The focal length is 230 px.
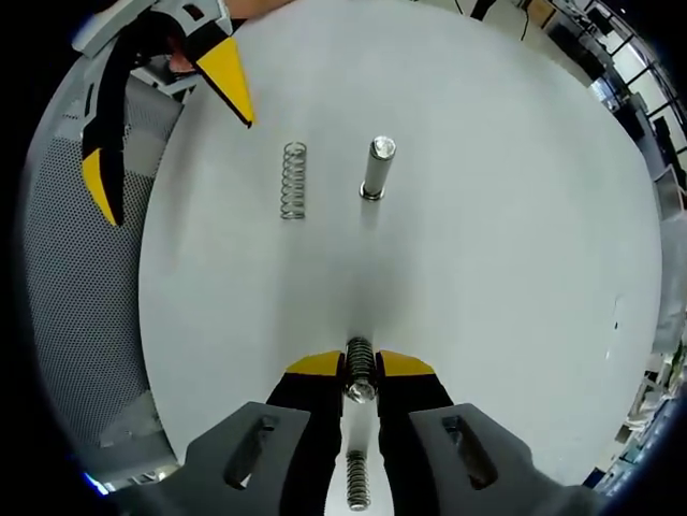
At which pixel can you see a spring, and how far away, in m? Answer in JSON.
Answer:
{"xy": [360, 356], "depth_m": 0.116}

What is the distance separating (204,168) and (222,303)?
10.9 centimetres

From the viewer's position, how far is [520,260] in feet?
0.462

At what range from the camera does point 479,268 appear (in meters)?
0.140

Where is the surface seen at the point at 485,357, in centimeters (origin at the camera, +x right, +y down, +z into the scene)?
(9.8, 7.6, 13.4)

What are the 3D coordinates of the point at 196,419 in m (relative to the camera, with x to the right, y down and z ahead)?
(-0.140, 0.149, 0.126)

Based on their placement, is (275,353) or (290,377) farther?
(275,353)

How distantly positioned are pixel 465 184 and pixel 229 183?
0.173 metres

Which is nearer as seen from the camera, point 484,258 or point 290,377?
point 290,377

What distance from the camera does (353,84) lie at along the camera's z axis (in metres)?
0.154

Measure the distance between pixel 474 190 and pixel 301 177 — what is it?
124 millimetres

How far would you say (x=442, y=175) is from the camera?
5.75 inches

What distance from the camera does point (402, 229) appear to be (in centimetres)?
14.2

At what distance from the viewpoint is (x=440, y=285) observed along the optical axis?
139mm

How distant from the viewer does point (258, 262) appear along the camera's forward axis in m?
0.140

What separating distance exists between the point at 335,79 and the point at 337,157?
0.283ft

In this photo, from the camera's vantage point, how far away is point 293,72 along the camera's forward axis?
0.512 ft
